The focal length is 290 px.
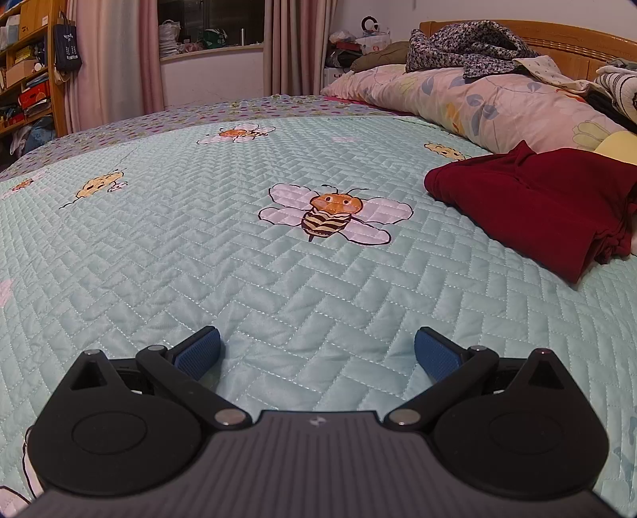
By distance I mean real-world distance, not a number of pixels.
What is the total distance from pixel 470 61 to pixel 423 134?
0.28 metres

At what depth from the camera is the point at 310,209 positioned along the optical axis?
10.43 inches

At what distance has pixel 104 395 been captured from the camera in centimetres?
5.0

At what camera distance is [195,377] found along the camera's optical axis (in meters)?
0.10

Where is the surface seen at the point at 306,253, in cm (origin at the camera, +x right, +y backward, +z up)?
(-0.9, -20.5, 0.4)

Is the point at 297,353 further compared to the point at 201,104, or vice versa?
the point at 201,104

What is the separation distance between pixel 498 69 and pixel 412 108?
12.18 inches

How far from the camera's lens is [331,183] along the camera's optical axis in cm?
32.2

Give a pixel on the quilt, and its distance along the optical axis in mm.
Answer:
(159, 259), 197 mm

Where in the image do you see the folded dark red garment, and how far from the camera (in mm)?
(534, 211), 226 mm

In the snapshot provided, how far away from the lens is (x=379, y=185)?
31.9 cm

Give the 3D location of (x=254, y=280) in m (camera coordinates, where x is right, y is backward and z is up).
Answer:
(-0.040, -0.179, -0.013)

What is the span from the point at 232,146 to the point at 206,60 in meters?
2.03

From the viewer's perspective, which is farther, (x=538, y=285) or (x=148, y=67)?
(x=148, y=67)

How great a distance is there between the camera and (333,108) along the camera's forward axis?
918mm

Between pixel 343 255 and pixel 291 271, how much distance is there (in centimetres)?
3.9

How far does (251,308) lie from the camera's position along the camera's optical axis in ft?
0.53

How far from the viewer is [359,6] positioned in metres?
1.79

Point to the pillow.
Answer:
(478, 100)

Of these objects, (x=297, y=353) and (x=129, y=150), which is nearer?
(x=297, y=353)
